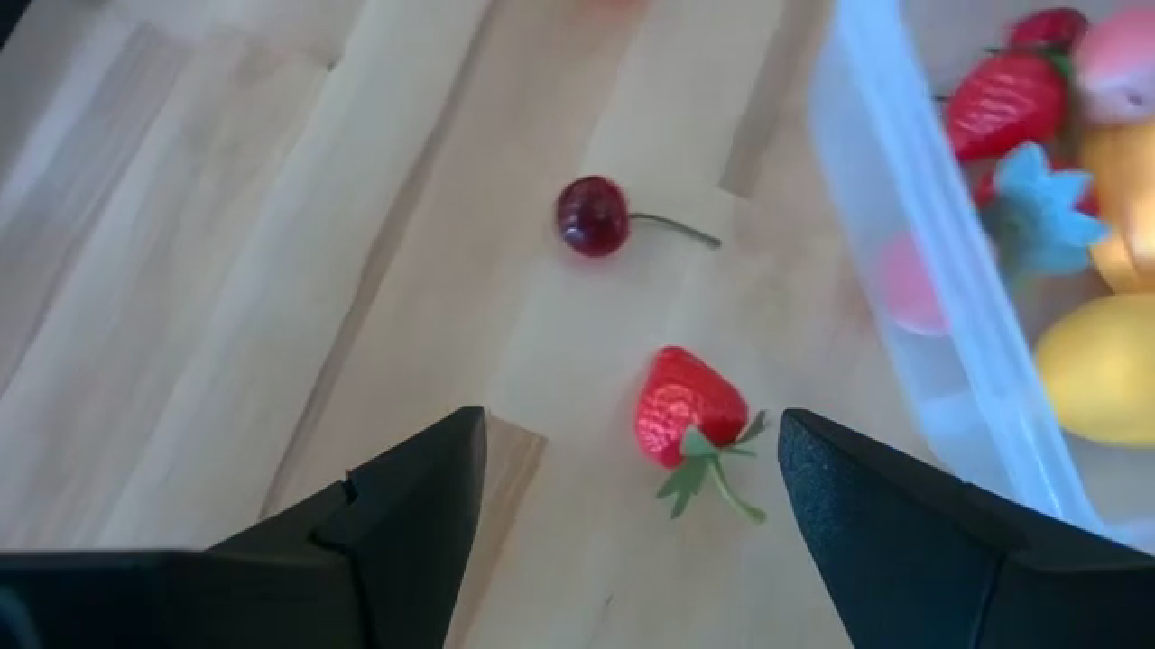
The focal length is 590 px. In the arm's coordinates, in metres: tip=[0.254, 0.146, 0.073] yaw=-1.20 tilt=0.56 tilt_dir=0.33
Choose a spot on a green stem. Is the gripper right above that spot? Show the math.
Green stem: pixel (751, 512)
Where the gripper would land: (604, 444)
Gap right in the image: about 0.050 m
Gap up in the image: about -0.024 m
Image right, in the arm's axes = (cos(yaw), sin(yaw)) = (cos(-1.20), sin(-1.20)) = (0.362, -0.932)
Image up, in the arm's axes = (-sin(yaw), cos(yaw)) = (0.932, 0.362)
Move = gap right * image right + gap up * image up = 0.050 * (0.362, -0.932) + (-0.024) * (0.932, 0.362) = (-0.004, -0.055) m
Target = tip + move = (0.254, 0.146) + (-0.004, -0.055) = (0.250, 0.091) m
Distance to move = sqrt((-0.004)^2 + (-0.055)^2) = 0.055 m
Lined up (within 0.02 m)? 0.055 >= 0.02, so no
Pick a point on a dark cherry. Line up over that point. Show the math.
Dark cherry: pixel (596, 217)
Where the gripper would land: (604, 444)
Gap right in the image: about -0.003 m
Gap up in the image: about 0.071 m
Image right, in the arm's axes = (cos(yaw), sin(yaw)) = (cos(-1.20), sin(-1.20)) = (0.362, -0.932)
Image up, in the arm's axes = (-sin(yaw), cos(yaw)) = (0.932, 0.362)
Move = gap right * image right + gap up * image up = -0.003 * (0.362, -0.932) + 0.071 * (0.932, 0.362) = (0.065, 0.028) m
Target = tip + move = (0.254, 0.146) + (0.065, 0.028) = (0.319, 0.174) m
Distance to move = sqrt(0.065^2 + 0.028^2) = 0.071 m
Lined up already (within 0.02 m)? 0.071 >= 0.02, so no
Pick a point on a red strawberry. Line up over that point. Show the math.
Red strawberry: pixel (1049, 29)
Where the gripper would land: (604, 444)
Gap right in the image: about 0.142 m
Gap up in the image: about 0.130 m
Image right, in the arm's axes = (cos(yaw), sin(yaw)) = (cos(-1.20), sin(-1.20)) = (0.362, -0.932)
Image up, in the arm's axes = (-sin(yaw), cos(yaw)) = (0.932, 0.362)
Move = gap right * image right + gap up * image up = 0.142 * (0.362, -0.932) + 0.130 * (0.932, 0.362) = (0.173, -0.085) m
Target = tip + move = (0.254, 0.146) + (0.173, -0.085) = (0.427, 0.061) m
Distance to move = sqrt(0.173^2 + (-0.085)^2) = 0.193 m
Lined up already (within 0.02 m)? 0.193 >= 0.02, so no
